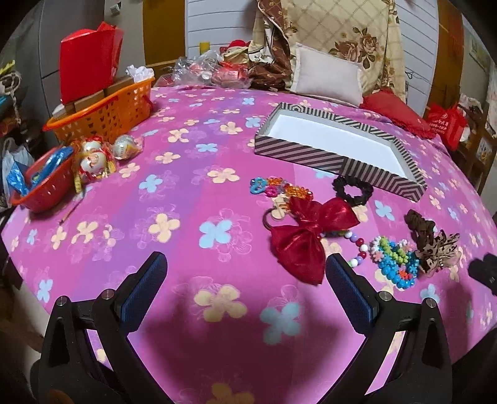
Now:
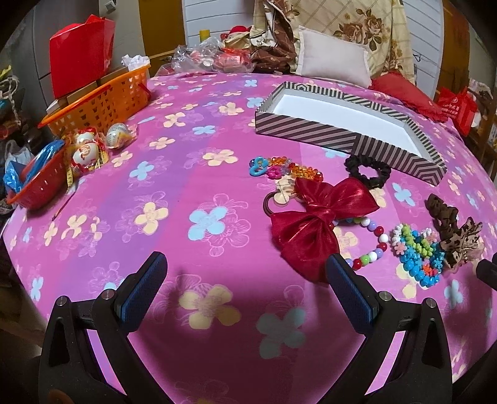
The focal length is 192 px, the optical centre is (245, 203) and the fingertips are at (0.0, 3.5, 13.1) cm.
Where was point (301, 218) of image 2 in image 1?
[295, 231]
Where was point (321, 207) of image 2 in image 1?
[311, 222]
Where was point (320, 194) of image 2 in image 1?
[310, 211]
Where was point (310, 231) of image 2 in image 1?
[302, 241]
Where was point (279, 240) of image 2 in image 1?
[277, 248]
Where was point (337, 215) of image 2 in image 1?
[324, 229]
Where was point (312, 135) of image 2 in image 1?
[305, 158]
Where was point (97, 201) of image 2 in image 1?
[108, 209]
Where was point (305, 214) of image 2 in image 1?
[298, 228]
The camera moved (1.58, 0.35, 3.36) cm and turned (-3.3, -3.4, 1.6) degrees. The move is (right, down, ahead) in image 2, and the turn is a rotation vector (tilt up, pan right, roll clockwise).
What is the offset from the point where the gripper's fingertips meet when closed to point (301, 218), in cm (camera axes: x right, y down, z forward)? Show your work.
Match in image 1: (295, 231)
Lens distortion: small
With the camera's turn undone = (295, 231) rotated by (3.3, 3.4, -1.6) degrees = (308, 219)
Shift in x = 308 − 301 = 7 px, too small to triangulate
Depth by eye ≈ 14.7 cm
Right of the camera = (x − centre x) × depth / focal length = (301 − 245) × 14.7 / 192 = 4.3 cm
Down from the camera = (y − centre y) × depth / focal length = (218 − 203) × 14.7 / 192 = 1.1 cm
Offset = (right, down, depth) − fingertips = (4.3, 1.1, 14.7) − (0.0, 3.5, 13.1) = (4.3, -2.4, 1.6) cm
Between the fingers? no
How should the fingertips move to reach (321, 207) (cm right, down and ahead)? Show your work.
Match in image 1: (311, 222)
Lens distortion: small
With the camera's turn undone = (311, 222) rotated by (3.3, 3.4, -1.6) degrees = (324, 209)
Shift in x = 324 − 321 = 3 px, too small to triangulate
Depth by eye ≈ 15.4 cm
Right of the camera ≈ 6.4 cm
Down from the camera ≈ 0.3 cm
Offset = (right, down, depth) − fingertips = (6.4, 0.3, 15.4) − (0.0, 3.5, 13.1) = (6.4, -3.2, 2.3) cm
Between the fingers? no
